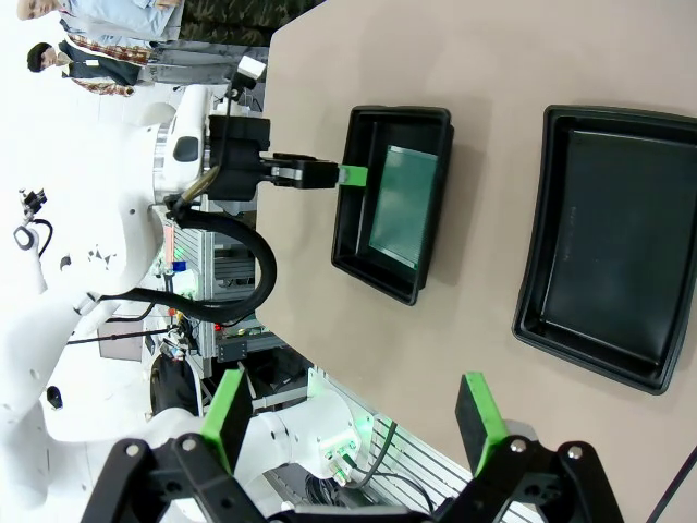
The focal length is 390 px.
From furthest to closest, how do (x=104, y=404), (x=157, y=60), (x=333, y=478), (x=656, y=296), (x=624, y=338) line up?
(x=104, y=404)
(x=157, y=60)
(x=333, y=478)
(x=624, y=338)
(x=656, y=296)

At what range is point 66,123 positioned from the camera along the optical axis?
6.837 feet

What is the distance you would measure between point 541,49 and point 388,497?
796 millimetres

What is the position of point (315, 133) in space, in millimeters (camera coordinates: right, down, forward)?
(-50, -213, 569)

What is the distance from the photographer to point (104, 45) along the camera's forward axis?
1.604m

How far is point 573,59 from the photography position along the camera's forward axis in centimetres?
25.3

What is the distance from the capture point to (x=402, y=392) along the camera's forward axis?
0.459 m

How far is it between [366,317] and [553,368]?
0.259 meters

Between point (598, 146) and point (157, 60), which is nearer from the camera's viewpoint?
point (598, 146)

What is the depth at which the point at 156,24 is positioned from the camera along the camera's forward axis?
1.369 m

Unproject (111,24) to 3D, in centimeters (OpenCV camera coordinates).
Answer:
(-107.7, -113.3, 127.8)

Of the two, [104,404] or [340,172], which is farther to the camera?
[104,404]

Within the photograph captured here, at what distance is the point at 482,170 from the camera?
345mm

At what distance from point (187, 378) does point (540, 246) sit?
69.56 inches

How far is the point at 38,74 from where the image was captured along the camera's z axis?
5.925 ft

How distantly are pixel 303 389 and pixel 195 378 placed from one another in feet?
2.118

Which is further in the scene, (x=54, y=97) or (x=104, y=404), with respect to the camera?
(x=104, y=404)

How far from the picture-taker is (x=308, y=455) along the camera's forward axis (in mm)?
718

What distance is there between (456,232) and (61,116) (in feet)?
9.484

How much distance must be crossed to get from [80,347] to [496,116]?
307.6cm

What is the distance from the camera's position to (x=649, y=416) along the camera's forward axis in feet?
0.739

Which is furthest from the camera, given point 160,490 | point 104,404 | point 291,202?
point 104,404

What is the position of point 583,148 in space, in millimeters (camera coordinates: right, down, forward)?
(188, -99, 261)
